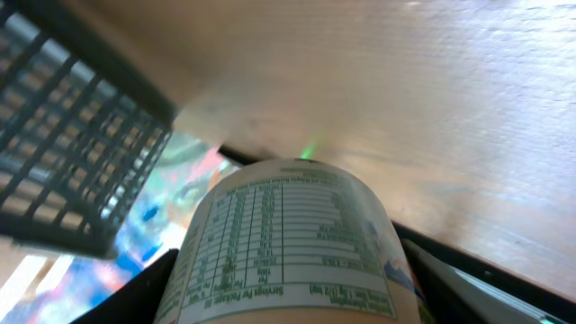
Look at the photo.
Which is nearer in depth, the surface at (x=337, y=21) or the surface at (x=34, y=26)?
The surface at (x=337, y=21).

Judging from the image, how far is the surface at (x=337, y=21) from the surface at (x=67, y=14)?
Approx. 38.6 cm.

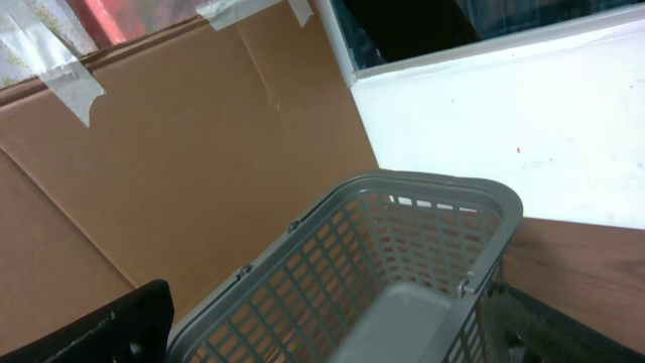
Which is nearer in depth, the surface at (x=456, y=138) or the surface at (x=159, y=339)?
The surface at (x=159, y=339).

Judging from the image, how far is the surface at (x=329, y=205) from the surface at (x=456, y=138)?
Approx. 34.5 cm.

